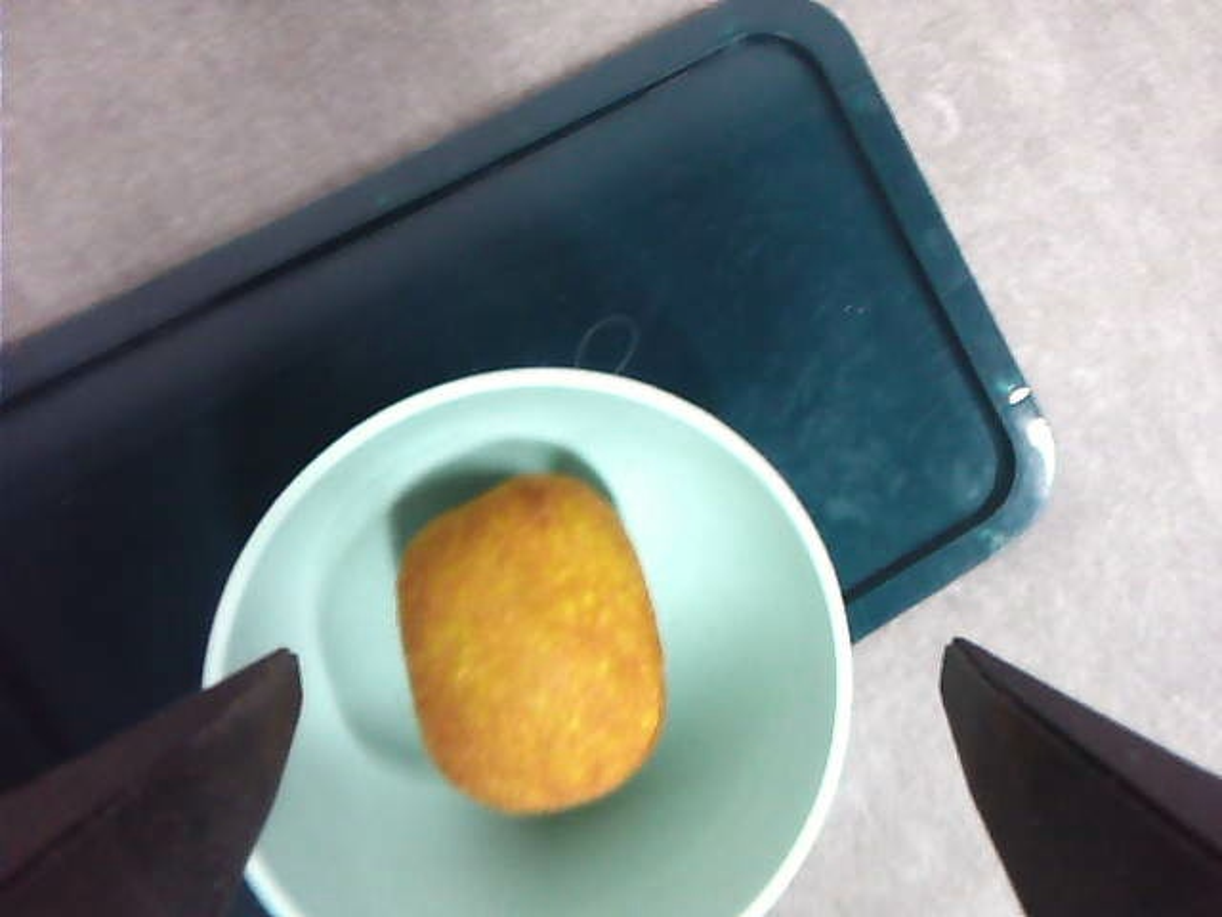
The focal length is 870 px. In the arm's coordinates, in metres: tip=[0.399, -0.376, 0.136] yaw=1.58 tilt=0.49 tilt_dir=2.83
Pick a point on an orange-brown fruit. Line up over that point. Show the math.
Orange-brown fruit: pixel (527, 625)
Spot straight below the gripper: (586, 632)
Gap right in the image ~ -0.013 m
Gap up in the image ~ 0.002 m
Image right, in the arm's axes = (cos(yaw), sin(yaw)) = (cos(1.58), sin(1.58)) = (-0.009, 1.000)
Image up, in the arm's axes = (-sin(yaw), cos(yaw)) = (-1.000, -0.009)
Move = gap right * image right + gap up * image up = -0.013 * (-0.009, 1.000) + 0.002 * (-1.000, -0.009) = (-0.002, -0.013) m
Goal = tip + move = (0.399, -0.376) + (-0.002, -0.013) = (0.397, -0.389) m
Length of the move = sqrt((-0.002)**2 + (-0.013)**2) = 0.013 m
Lined up before moving (within 0.02 m)? 0.013 < 0.02, so yes
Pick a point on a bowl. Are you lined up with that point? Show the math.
Bowl: pixel (707, 835)
Spot straight below the gripper: (586, 632)
Gap right in the image ~ 0.027 m
Gap up in the image ~ -0.044 m
Image right, in the arm's axes = (cos(yaw), sin(yaw)) = (cos(1.58), sin(1.58)) = (-0.009, 1.000)
Image up, in the arm's axes = (-sin(yaw), cos(yaw)) = (-1.000, -0.009)
Move = gap right * image right + gap up * image up = 0.027 * (-0.009, 1.000) + (-0.044) * (-1.000, -0.009) = (0.044, 0.027) m
Goal = tip + move = (0.399, -0.376) + (0.044, 0.027) = (0.443, -0.349) m
Length of the move = sqrt(0.044**2 + 0.027**2) = 0.052 m
Lined up (within 0.02 m)? 0.052 >= 0.02, so no
